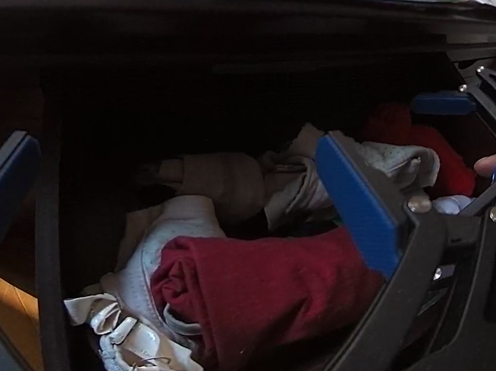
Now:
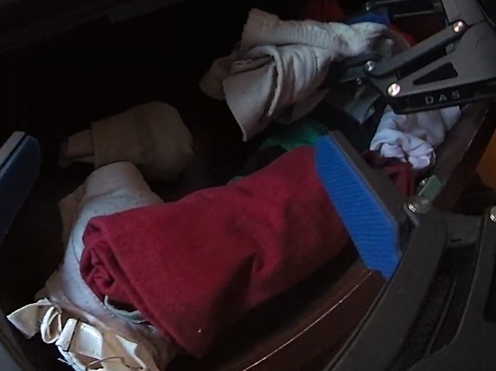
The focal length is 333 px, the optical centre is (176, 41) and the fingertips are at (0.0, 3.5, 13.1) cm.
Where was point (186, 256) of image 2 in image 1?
[253, 286]
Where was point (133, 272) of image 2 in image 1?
[208, 290]
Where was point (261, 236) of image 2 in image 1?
[313, 286]
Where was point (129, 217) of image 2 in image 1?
[213, 243]
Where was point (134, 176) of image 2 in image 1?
[210, 211]
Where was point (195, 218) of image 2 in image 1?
[267, 258]
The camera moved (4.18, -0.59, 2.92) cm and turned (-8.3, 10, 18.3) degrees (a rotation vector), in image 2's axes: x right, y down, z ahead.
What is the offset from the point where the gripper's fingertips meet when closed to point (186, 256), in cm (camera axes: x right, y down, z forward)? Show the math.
Match in image 1: (253, 286)
Lens distortion: too large to triangulate
Depth ≈ 12.7 cm
Right of the camera ≈ 0.4 cm
Down from the camera ≈ 9.6 cm
From the fingertips = (right, down, depth) - fingertips = (0.4, 9.6, 12.7) - (0.0, 3.5, 13.1) = (0.4, 6.1, -0.4) cm
Between the fingers? no
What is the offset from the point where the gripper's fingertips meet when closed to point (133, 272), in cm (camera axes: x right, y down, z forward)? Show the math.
Match in image 1: (208, 290)
Lens distortion: too large to triangulate
Depth ≈ 11.9 cm
Right of the camera ≈ -1.9 cm
Down from the camera ≈ 10.1 cm
From the fingertips = (right, down, depth) - fingertips = (-1.9, 10.1, 11.9) - (0.0, 3.5, 13.1) = (-1.9, 6.6, -1.2) cm
Between the fingers? no
